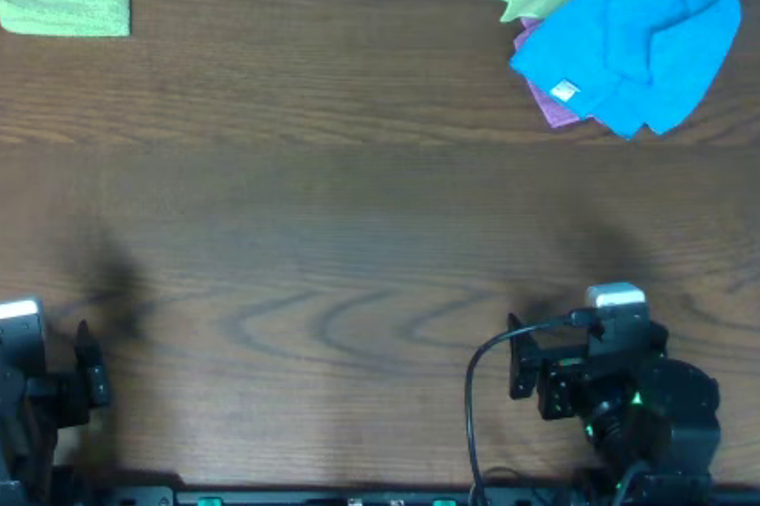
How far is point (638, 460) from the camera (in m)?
0.641
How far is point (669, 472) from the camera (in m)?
0.599
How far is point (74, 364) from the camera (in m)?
0.713
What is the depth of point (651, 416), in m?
0.601
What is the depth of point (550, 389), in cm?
71.9
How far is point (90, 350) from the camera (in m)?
0.732
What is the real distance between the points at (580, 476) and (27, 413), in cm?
46.4
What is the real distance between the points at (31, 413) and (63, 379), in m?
0.098
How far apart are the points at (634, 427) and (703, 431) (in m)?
0.054
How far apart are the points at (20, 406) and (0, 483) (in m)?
0.055
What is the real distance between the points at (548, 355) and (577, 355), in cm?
2.5
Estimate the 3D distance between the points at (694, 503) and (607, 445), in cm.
7.3
